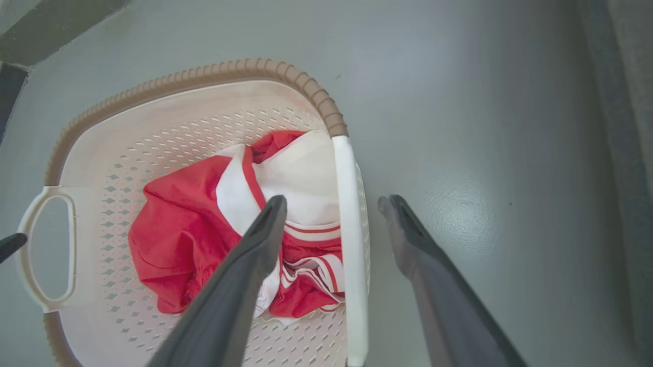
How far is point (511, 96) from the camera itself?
230 mm

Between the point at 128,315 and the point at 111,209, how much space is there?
0.366ft

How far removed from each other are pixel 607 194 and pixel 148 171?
0.431 metres

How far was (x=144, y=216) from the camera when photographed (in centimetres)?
25.9

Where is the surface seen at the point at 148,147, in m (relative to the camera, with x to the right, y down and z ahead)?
(-0.188, -0.035, 0.254)

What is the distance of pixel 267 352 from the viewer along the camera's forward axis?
0.736ft

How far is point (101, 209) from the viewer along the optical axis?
9.75 inches

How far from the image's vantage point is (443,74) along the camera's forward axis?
0.840 ft

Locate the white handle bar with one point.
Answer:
(351,265)

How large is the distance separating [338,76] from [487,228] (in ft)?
0.718

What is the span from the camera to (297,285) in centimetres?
23.6

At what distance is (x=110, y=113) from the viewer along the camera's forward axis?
19.5 centimetres

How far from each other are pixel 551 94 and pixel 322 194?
0.733 feet

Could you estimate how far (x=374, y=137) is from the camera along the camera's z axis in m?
0.269

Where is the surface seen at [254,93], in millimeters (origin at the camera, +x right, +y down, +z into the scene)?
(-54, -66, 183)
